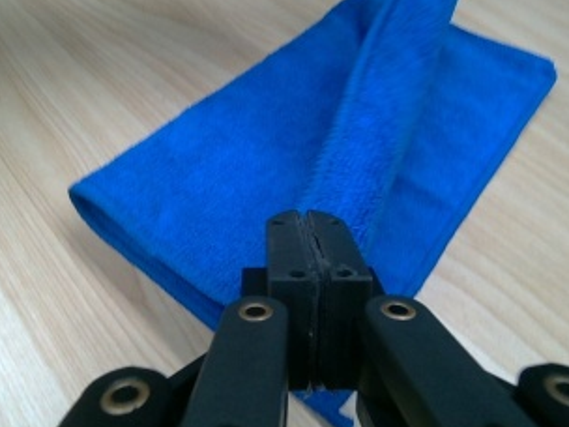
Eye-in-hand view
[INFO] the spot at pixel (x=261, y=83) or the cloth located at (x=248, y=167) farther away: the spot at pixel (x=261, y=83)
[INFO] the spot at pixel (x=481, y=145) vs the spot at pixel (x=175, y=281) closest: the spot at pixel (x=175, y=281)
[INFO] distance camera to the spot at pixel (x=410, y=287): 184 mm
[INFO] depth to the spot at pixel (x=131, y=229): 172 mm
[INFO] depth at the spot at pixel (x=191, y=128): 215 mm
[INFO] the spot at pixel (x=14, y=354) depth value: 142 mm
